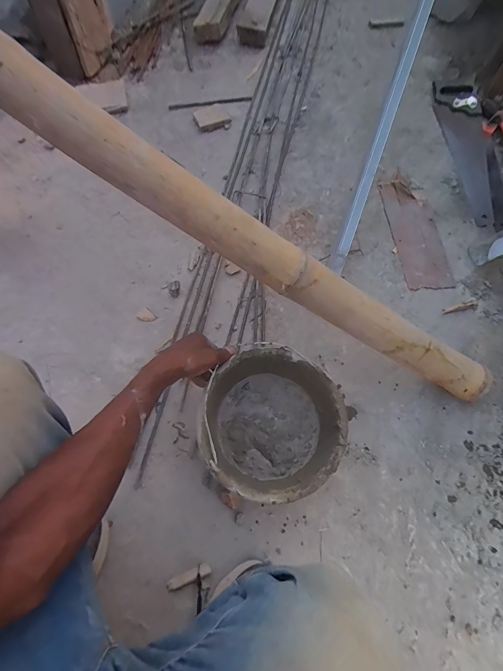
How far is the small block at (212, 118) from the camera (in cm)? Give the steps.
Edges: (194, 121), (229, 114)
Physical span ≈ 10.9 cm
Span in pixels = √((229 - 194)² + (121 - 114)²) = 36 px
Focal length ≈ 340 px
Distance from the camera = focal length × physical span / span in pixels = 340 × 10.9 / 36 = 102.9 cm
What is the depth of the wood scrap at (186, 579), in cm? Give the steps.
Edges: (167, 588), (210, 567)
Physical span ≈ 8.5 cm
Span in pixels = √((210 - 167)² + (588 - 567)²) = 48 px
Distance from the camera = focal length × physical span / span in pixels = 340 × 8.5 / 48 = 60.2 cm
